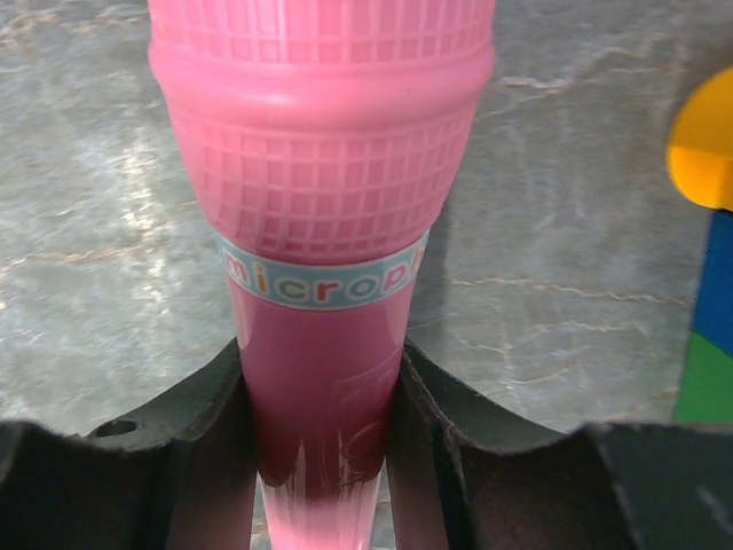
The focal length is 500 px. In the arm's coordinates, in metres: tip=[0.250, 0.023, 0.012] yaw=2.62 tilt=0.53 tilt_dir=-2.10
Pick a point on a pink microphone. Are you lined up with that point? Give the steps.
Pink microphone: at (321, 88)
Where the gripper would land: (322, 332)
Offset right in the image ≈ 0.001 m
Offset up in the image ≈ 0.069 m
Image right, in the arm's axes = (cos(yaw), sin(yaw)) = (cos(2.62), sin(2.62)) = (-0.867, 0.498)
Image up, in the arm's axes = (-sin(yaw), cos(yaw)) = (-0.498, -0.867)
Move = offset right * image right + offset up * image up = 0.001 * (-0.867, 0.498) + 0.069 * (-0.498, -0.867) = (-0.035, -0.059) m
Goal = tip + move = (0.250, 0.023) + (-0.035, -0.059) = (0.215, -0.036) m
Distance to move = sqrt((-0.035)^2 + (-0.059)^2) = 0.069 m
Lined up (within 0.02 m)? 0.069 >= 0.02, so no
